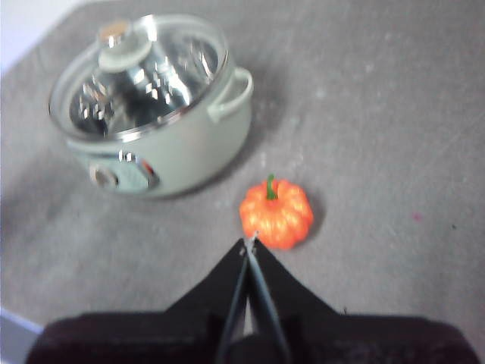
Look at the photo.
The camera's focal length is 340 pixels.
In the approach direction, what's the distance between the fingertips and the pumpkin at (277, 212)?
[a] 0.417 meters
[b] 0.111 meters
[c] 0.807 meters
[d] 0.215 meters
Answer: [d]
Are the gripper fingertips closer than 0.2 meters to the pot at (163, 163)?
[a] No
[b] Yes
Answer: [a]
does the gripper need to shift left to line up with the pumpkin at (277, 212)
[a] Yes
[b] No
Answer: [b]
